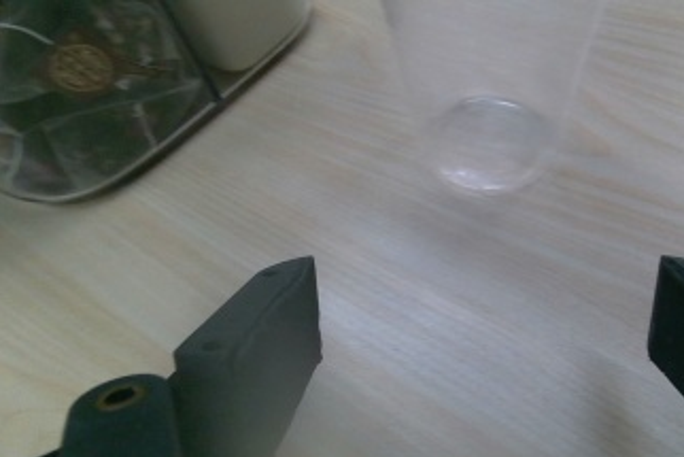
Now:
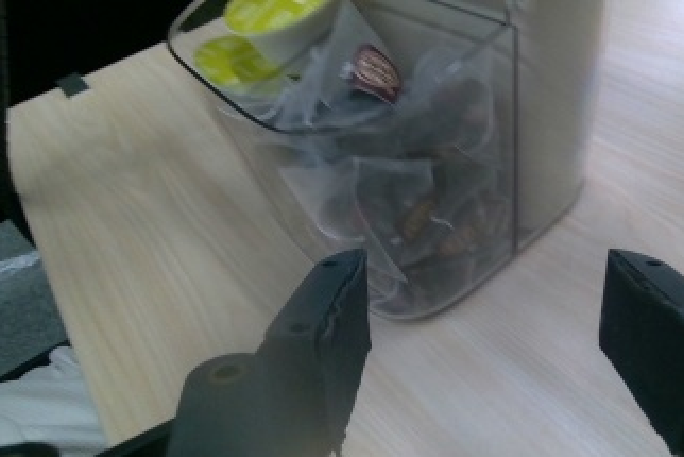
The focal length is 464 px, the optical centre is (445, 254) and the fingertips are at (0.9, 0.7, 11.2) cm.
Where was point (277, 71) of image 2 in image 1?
out of view
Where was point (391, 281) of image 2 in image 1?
[7, 140]
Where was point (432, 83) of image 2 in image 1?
out of view
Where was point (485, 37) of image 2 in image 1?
out of view
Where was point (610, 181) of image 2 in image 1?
[346, 11]
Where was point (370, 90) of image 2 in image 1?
out of view
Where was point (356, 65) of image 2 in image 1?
out of view
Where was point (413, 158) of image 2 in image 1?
out of view
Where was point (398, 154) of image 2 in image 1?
out of view
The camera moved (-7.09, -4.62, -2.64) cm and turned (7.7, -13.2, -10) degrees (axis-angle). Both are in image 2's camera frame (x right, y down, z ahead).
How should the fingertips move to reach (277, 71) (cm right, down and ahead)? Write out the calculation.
In image 1: out of view, so can't triangulate
Depth by eye ≈ 19.7 cm
Right of the camera = (x - centre x) * depth / focal length = (277 - 445) * 19.7 / 464 = -7.1 cm
Down from the camera = (y - centre y) * depth / focal length = (71 - 254) * 19.7 / 464 = -7.8 cm
From the fingertips = (right, down, depth) - fingertips = (-7.1, -7.8, 19.7) - (0.9, 0.7, 11.2) = (-8.0, -8.5, 8.5) cm
Between the fingers? no
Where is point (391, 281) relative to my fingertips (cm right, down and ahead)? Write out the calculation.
In image 1: (7, 140)
Lens distortion: small
With the camera's turn undone = (7, 140) rotated by (-7.7, 13.2, 10) degrees = (199, 164)
Disparity in x = 199 - 391 = -192 px
Pixels from centre = 199 - 445 = -246 px
Depth = (focal length * move right - pixels from centre * move ahead) / disparity = (464 * (-7.09) - (-246) * (-2.64)) / (-192) = (-3289.76 - 649.44) / (-192) = -3939.2 / (-192) = 20.5 cm
Right of the camera = (x - centre x) * depth / focal length = (391 - 445) * 20.5 / 464 = -2.4 cm
Down from the camera = (y - centre y) * depth / focal length = (281 - 254) * 20.5 / 464 = 1.2 cm
From the fingertips = (right, down, depth) - fingertips = (-2.4, 1.2, 20.5) - (0.9, 0.7, 11.2) = (-3.3, 0.5, 9.3) cm
Between the fingers? no
